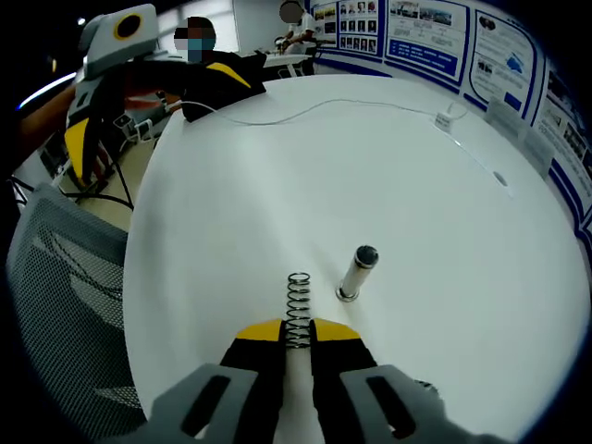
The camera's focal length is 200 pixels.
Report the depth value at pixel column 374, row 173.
About 8.1 in.
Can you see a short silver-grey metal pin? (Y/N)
Y.
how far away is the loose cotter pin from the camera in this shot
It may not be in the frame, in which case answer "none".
none
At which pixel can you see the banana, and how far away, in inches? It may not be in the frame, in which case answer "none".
none
